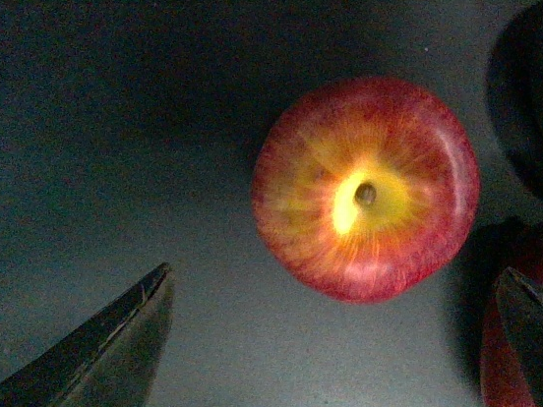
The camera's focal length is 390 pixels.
### How wide does the apple located at <365, 190> measure? A rough figure will do. Spell it out.
seven centimetres

### depth of the apple located at <365, 190>
A rough figure will do. Spell it out.
twelve centimetres

